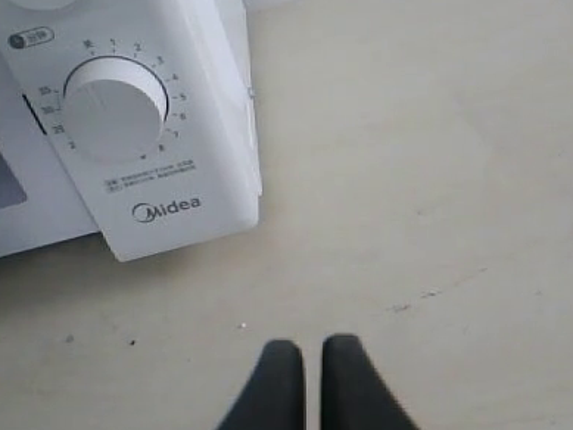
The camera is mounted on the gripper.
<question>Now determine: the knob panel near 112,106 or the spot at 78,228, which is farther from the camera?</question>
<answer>The spot at 78,228.</answer>
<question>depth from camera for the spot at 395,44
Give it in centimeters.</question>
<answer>53.8cm.</answer>
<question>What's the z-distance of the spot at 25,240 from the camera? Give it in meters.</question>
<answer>0.426m.</answer>
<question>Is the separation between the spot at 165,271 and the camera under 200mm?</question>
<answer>No.</answer>
